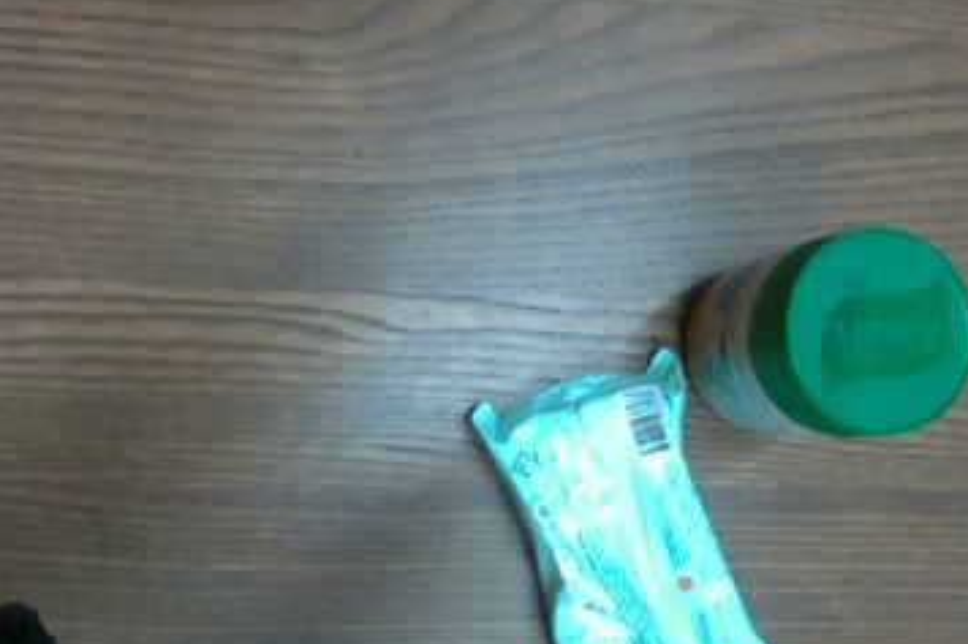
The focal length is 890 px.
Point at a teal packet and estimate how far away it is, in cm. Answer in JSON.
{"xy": [659, 642], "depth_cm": 30.9}
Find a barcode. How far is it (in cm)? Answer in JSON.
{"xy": [640, 398], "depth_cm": 32.0}
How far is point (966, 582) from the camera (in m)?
0.36
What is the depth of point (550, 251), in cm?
34.0
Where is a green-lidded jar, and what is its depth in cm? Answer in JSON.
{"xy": [827, 330], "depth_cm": 26.7}
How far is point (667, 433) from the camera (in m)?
0.32
